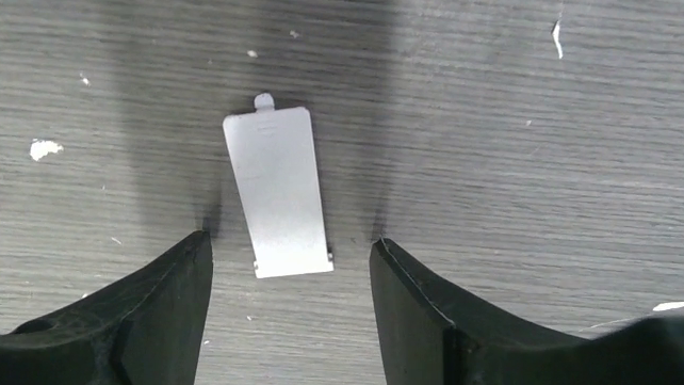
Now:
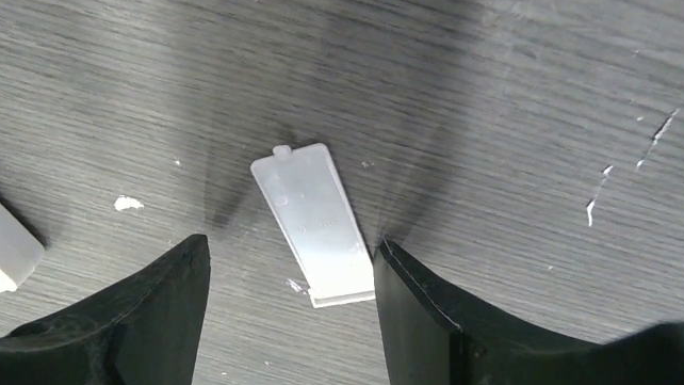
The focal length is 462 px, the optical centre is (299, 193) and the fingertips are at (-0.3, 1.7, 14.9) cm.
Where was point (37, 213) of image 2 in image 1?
out of view
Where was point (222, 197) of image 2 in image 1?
[146, 115]
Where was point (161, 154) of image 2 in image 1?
[64, 73]
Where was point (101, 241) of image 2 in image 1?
[28, 205]
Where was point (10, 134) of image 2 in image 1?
out of view
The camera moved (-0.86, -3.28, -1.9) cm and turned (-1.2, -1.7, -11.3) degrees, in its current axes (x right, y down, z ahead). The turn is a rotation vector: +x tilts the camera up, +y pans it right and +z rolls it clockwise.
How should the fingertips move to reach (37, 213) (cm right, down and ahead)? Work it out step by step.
Same point in image 1: out of view, so can't triangulate
Depth ≈ 16.2 cm
Right of the camera = (x - centre x) · depth / focal length = (37 - 299) · 16.2 / 462 = -9.2 cm
Down from the camera = (y - centre y) · depth / focal length = (213 - 193) · 16.2 / 462 = 0.7 cm
From the fingertips = (right, down, depth) - fingertips = (-9.2, 0.7, 16.2) - (-0.3, 1.7, 14.9) = (-8.9, -1.0, 1.3) cm
Between the fingers? no
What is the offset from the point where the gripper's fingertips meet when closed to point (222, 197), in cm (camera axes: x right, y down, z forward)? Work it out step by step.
Same point in image 1: (146, 115)
Lens distortion: small
Corrected for the turn = (146, 115) rotated by (1.2, 1.7, 11.3) degrees = (179, 79)
Disparity in y = 79 - 197 = -118 px
Pixels from centre = 79 - 193 = -114 px
Depth = (focal length · move down - pixels from centre · move ahead) / disparity = (462 · (-3.28) - (-114) · (-1.9)) / (-118) = (-1515.36 - 216.6) / (-118) = -1731.96 / (-118) = 14.7 cm
Right of the camera = (x - centre x) · depth / focal length = (222 - 299) · 14.7 / 462 = -2.4 cm
Down from the camera = (y - centre y) · depth / focal length = (197 - 193) · 14.7 / 462 = 0.1 cm
From the fingertips = (right, down, depth) - fingertips = (-2.4, 0.1, 14.7) - (-0.3, 1.7, 14.9) = (-2.1, -1.6, -0.2) cm
Between the fingers? maybe
